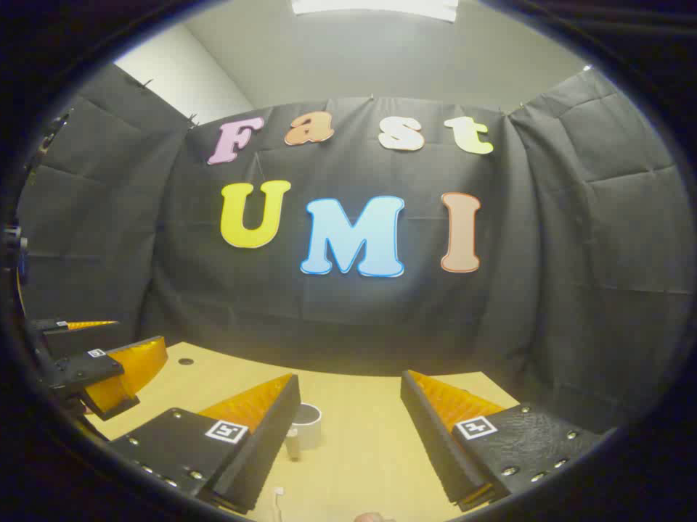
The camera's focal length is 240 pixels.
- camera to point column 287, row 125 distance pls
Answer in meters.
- 0.918 meters.
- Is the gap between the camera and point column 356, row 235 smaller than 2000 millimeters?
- Yes.
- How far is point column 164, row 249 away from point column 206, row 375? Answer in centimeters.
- 78.9 centimeters.
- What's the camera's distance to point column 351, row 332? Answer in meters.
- 0.717 meters.
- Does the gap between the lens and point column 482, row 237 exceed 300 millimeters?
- Yes.
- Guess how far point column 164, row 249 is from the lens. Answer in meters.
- 0.908 meters.
